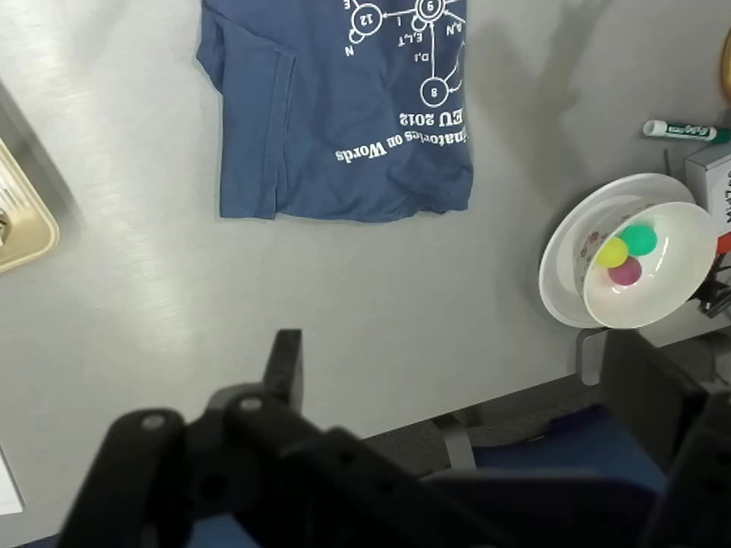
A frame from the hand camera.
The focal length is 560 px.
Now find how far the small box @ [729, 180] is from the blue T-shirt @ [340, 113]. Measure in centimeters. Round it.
Roughly 48 cm.
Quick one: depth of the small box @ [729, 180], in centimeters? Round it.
Roughly 69 cm.
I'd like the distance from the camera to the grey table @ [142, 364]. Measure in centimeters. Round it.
Roughly 66 cm.
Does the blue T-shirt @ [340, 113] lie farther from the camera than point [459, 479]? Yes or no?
Yes.
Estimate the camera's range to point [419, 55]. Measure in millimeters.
Roughly 529 mm.
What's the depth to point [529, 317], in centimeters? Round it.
Roughly 78 cm.
